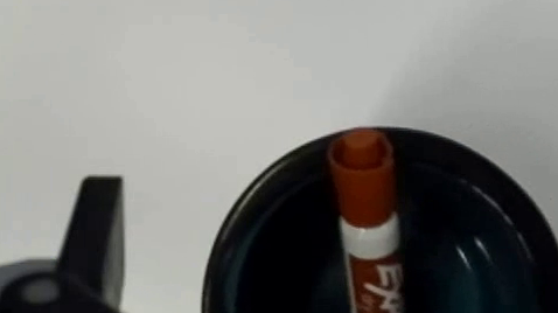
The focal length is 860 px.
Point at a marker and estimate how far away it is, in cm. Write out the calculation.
Pixel: (360, 153)
Opposite edges: (345, 263), (401, 257)
Apparent size = √((401 - 345)² + (263 - 257)²) = 56 px
Physical size ≈ 1.6 cm
Depth = focal length × physical size / apparent size = 860 × 1.6 / 56 = 24.6 cm
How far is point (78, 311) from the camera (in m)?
0.111
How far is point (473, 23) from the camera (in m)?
0.342
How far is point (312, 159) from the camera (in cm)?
25.0
